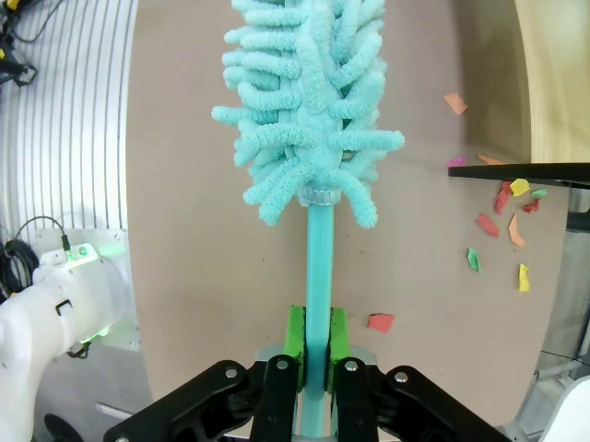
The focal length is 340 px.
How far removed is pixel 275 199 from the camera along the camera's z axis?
11.6cm

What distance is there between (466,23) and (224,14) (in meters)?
0.281

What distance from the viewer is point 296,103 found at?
111 millimetres

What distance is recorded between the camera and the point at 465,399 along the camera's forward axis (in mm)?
371

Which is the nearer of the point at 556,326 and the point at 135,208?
the point at 135,208

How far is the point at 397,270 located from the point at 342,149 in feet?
0.911

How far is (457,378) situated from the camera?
0.368 meters

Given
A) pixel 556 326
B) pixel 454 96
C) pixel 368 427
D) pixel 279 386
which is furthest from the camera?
pixel 556 326

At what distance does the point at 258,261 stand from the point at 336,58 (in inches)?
11.28

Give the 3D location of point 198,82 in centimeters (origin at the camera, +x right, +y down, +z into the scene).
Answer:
(-10.2, -16.8, 34.7)

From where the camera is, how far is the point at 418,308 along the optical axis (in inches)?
14.33

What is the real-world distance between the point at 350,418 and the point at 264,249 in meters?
0.292

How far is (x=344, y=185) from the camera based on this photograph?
11.5cm

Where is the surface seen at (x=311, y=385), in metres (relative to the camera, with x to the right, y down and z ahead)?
(0.009, 0.063, 0.128)

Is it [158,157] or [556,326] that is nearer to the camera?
[158,157]

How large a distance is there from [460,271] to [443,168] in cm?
11.7

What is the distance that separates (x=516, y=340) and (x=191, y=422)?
1.376 feet

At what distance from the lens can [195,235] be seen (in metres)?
0.378

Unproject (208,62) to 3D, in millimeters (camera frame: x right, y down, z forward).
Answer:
(-90, -190, 341)

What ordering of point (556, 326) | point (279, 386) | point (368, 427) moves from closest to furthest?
point (368, 427) → point (279, 386) → point (556, 326)

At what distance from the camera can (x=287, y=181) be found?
11.4 centimetres

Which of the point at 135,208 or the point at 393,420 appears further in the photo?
the point at 135,208

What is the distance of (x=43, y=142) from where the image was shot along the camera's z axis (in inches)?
22.03
